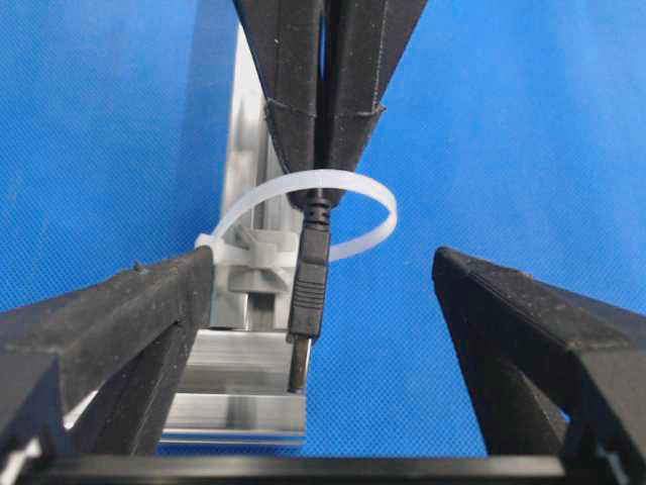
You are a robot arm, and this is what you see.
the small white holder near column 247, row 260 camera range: 190 millimetres
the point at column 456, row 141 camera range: 256 millimetres
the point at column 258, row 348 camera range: 186 millimetres
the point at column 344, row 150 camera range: 167 millimetres
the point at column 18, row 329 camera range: 87 millimetres
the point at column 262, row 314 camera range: 192 millimetres
